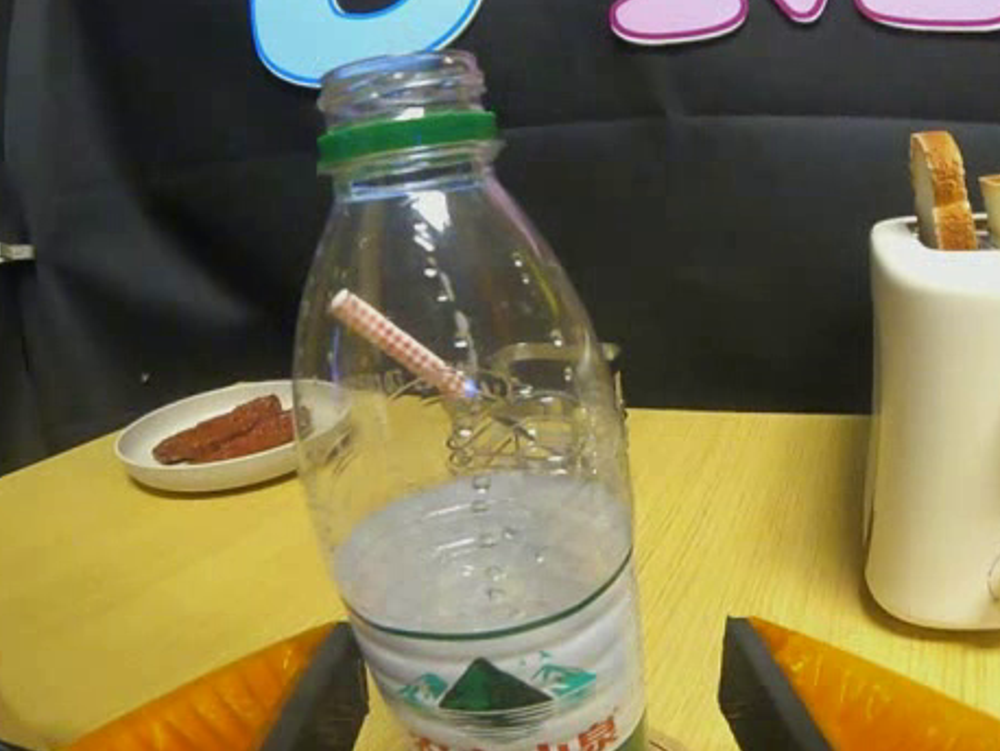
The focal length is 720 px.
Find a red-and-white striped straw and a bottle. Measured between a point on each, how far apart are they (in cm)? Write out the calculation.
Red-and-white striped straw: pixel (365, 322), depth ≈ 10.0 cm
Bottle: pixel (453, 380), depth ≈ 10.1 cm
Difference across the image ≈ 1.6 cm
Depth difference = 10.1 - 10.0 = 0.1 cm
Distance = sqrt(difference across the image^2 + depth difference^2) = sqrt(1.6^2 + 0.1^2) = 1.6 cm
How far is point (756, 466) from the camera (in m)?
0.382
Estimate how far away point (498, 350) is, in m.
0.103
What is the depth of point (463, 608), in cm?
10.4
